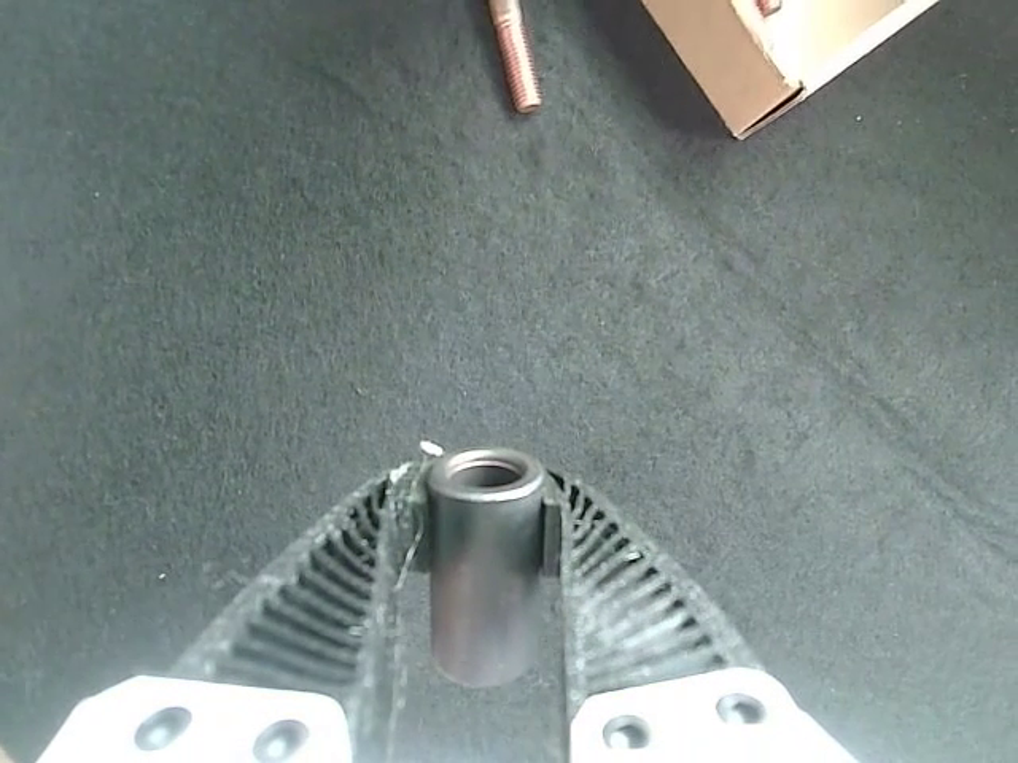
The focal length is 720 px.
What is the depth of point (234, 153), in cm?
23.4
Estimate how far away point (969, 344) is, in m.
0.296
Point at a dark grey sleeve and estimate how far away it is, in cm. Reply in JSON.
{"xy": [482, 573], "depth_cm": 12.0}
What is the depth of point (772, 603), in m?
0.259
